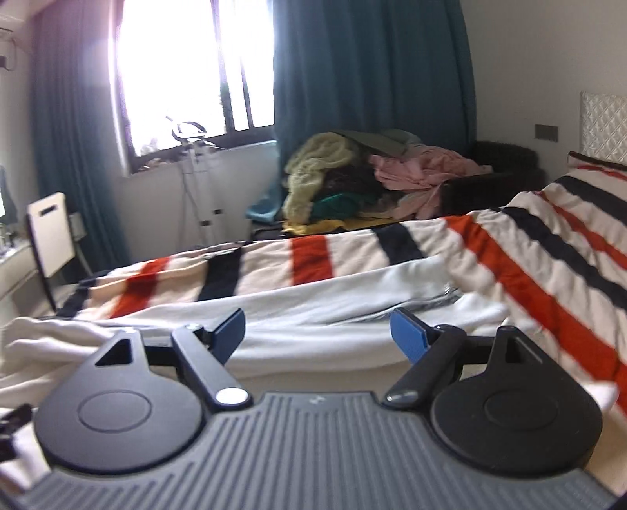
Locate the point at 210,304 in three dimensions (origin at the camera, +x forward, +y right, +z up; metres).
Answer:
(0.518, -0.206, -0.115)

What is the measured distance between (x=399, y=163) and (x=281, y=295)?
108.8 cm

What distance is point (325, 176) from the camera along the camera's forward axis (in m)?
1.423

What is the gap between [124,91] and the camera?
1507 millimetres

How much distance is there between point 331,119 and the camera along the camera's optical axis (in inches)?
65.23

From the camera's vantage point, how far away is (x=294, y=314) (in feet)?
1.600

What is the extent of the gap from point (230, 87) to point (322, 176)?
962 millimetres

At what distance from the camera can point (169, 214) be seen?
1737 millimetres

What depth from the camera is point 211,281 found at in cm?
63.6

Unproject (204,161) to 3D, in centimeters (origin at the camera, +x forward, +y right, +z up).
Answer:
(161.7, -69.0, 49.1)

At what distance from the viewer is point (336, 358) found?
0.359 m

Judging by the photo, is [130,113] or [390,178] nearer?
[390,178]

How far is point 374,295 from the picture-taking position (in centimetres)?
50.4

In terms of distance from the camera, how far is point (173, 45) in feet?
4.864

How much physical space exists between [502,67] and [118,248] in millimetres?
2826

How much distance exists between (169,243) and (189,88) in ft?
3.499

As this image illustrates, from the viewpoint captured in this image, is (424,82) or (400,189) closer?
(400,189)

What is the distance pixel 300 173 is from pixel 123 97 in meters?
1.448

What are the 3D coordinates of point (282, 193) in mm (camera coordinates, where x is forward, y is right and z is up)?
(1644, -209, 287)

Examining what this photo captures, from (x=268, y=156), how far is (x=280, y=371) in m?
1.556

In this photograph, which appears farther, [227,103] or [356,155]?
[227,103]
